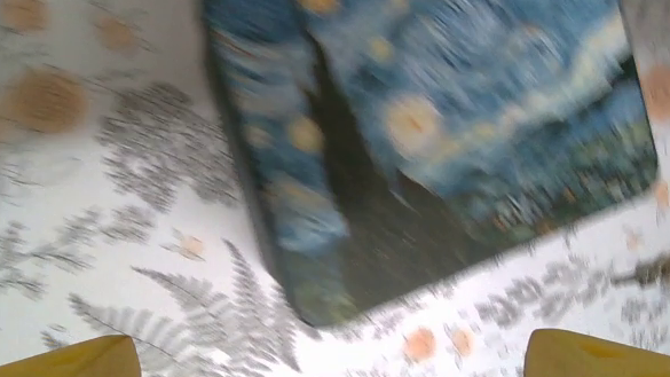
(1) State the lateral offset of the box at [434, 108] with respect to the gripper tips.
Solution: 1.5 in right
(2) what is distance of the box at [434, 108] to the camera
Solution: 6.4 in
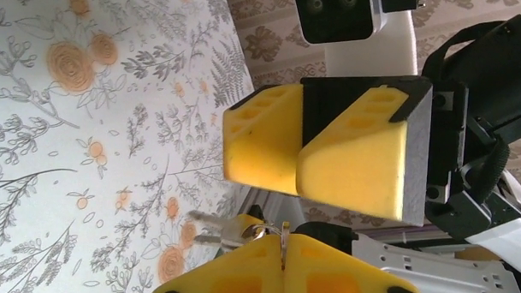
(3) what is distance of the key at [283, 242] to the camera
Solution: 3.3 in
